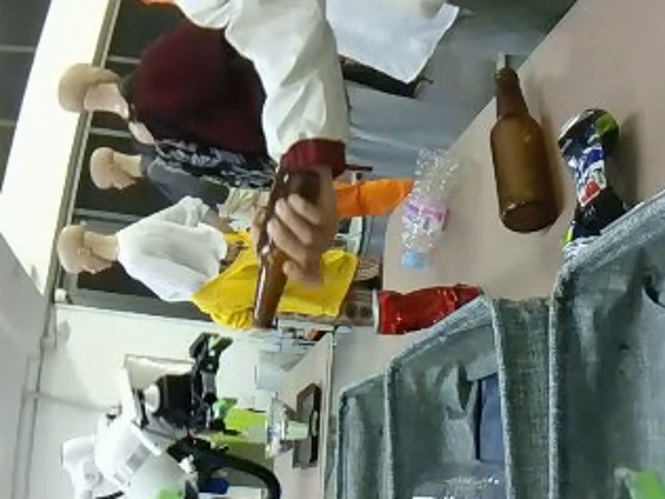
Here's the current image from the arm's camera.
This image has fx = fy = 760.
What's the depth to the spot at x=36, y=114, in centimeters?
585.9 cm.
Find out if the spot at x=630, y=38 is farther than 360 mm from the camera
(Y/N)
Y
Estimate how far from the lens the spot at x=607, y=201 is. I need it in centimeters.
Approximately 55.2 cm.
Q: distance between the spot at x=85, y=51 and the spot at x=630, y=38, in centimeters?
That's roughly 607.9 cm.
